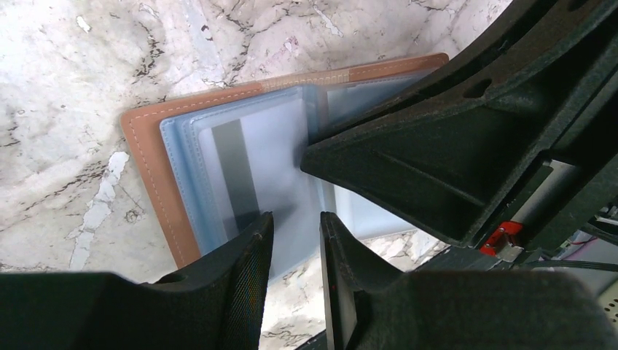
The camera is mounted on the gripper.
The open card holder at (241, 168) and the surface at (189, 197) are 1.0 in apart.
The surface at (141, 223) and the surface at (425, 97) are 5.3 in apart.
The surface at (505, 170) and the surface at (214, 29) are 4.8 in apart.
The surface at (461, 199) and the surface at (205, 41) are 4.8 in apart.
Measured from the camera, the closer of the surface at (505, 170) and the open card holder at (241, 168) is the surface at (505, 170).
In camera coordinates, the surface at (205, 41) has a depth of 4.9 in.
